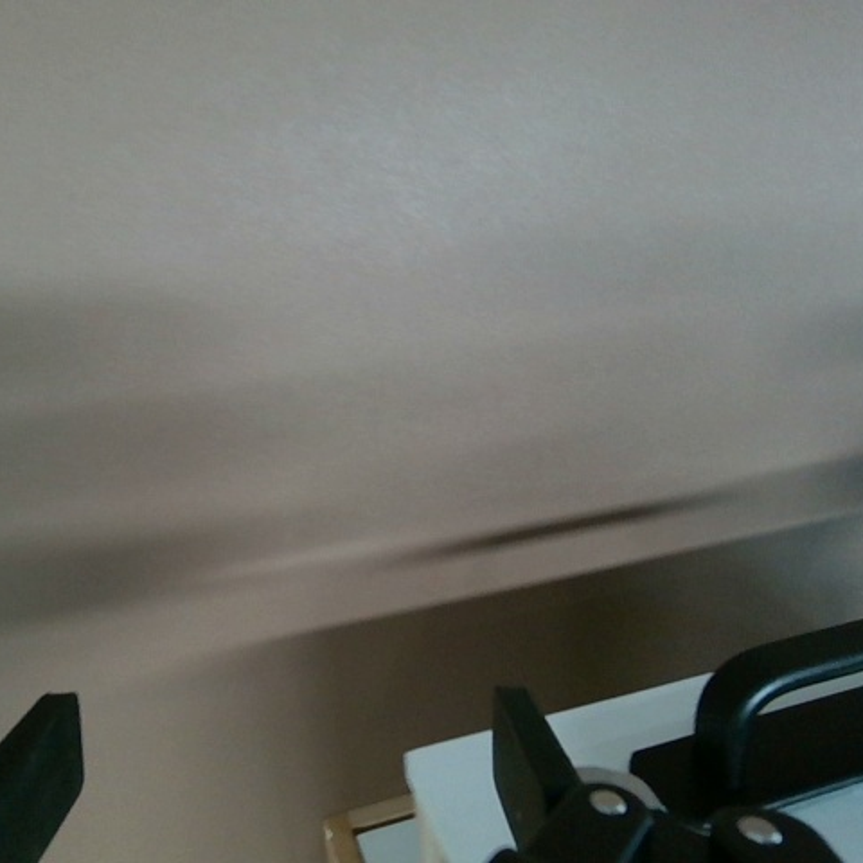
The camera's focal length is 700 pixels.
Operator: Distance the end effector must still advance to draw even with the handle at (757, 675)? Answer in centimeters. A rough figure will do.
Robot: ~3 centimeters
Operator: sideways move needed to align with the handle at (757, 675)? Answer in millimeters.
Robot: 130 millimeters to the right
